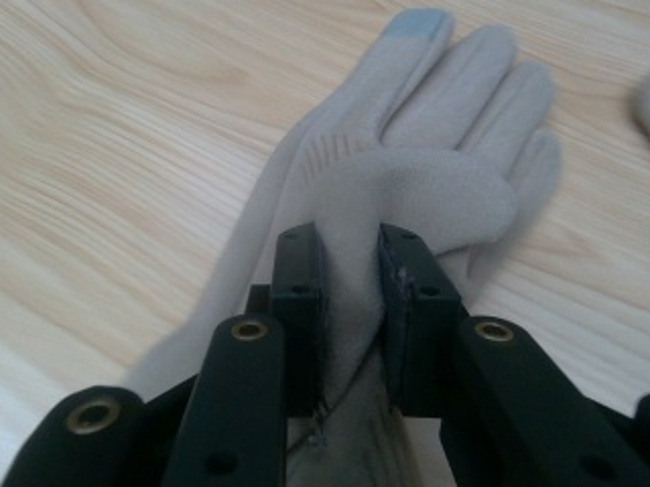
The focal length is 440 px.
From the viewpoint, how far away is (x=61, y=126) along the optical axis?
0.149m

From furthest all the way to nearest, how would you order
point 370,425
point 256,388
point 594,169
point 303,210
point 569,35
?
1. point 569,35
2. point 594,169
3. point 303,210
4. point 370,425
5. point 256,388

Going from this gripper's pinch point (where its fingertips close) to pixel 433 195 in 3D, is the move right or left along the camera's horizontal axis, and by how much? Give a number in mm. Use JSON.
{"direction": "right", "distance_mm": 24}

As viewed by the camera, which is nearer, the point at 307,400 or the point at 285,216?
the point at 307,400

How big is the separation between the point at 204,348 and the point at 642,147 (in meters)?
0.148

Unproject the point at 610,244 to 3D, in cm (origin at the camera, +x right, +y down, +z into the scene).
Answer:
(8.1, 0.0, 13.0)

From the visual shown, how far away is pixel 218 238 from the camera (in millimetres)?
129

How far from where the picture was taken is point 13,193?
13.6 cm

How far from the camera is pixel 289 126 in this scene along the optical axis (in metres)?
0.149

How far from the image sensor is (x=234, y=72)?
0.161 metres

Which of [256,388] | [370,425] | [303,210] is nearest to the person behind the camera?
[256,388]

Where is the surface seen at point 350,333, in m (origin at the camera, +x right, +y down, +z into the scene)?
(0.005, 0.018, 0.090)

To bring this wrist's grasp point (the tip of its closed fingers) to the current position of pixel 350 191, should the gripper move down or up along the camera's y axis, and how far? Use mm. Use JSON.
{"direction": "up", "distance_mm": 21}

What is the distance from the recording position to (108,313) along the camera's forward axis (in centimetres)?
11.8

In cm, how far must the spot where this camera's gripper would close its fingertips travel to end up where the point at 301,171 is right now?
3.2

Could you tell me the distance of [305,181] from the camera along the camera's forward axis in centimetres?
12.1

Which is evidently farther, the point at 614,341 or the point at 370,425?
the point at 614,341

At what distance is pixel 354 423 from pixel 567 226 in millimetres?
88

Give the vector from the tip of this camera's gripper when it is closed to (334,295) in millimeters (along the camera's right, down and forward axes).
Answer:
(-1, 2, -20)

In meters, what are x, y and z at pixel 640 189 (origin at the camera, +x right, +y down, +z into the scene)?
(0.096, -0.016, 0.139)

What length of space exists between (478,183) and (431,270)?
0.129 ft

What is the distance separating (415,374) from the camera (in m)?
0.079

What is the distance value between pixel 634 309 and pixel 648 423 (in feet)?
0.243

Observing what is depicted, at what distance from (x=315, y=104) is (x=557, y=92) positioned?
8.4 cm

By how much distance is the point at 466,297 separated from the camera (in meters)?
0.105

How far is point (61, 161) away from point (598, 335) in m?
0.168

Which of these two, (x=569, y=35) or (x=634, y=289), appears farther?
(x=569, y=35)
